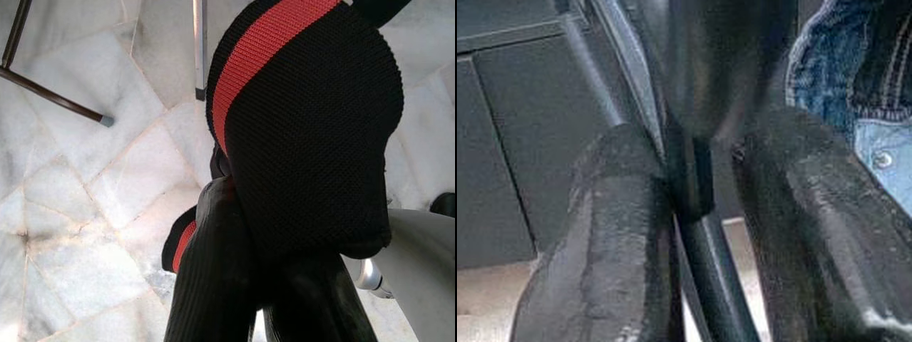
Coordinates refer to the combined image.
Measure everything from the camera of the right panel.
The 3D distance between pixel (713, 252) and pixel (512, 231) comes to 86.2 cm.
From the camera's viewpoint, the farther of pixel (879, 75) and pixel (477, 222) is pixel (477, 222).
Measured from the camera, pixel (849, 230) is 6.4 cm away.
Of the two, pixel (512, 231) and pixel (713, 252), the farther is pixel (512, 231).
